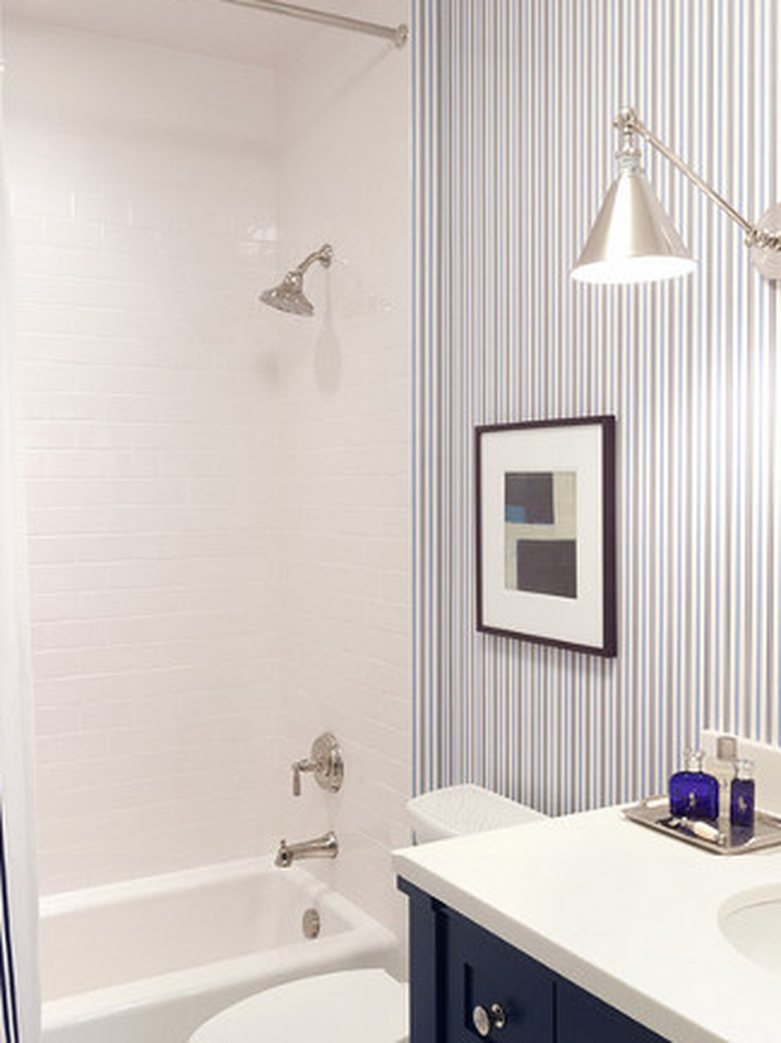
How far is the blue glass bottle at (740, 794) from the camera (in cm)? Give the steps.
Edge pixels: (742, 760), (741, 837)
Physical size ≈ 10.5 cm
Apparent size = √((742 - 741)² + (837 - 760)²) = 77 px
Focal length ≈ 1130 px
Depth = focal length × physical size / apparent size = 1130 × 10.5 / 77 = 154.1 cm
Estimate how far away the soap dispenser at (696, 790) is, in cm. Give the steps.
Edge pixels: (695, 755), (695, 821)
Physical size ≈ 9.2 cm
Apparent size = 821 - 755 = 66 px
Depth = focal length × physical size / apparent size = 1130 × 9.2 / 66 = 157.5 cm
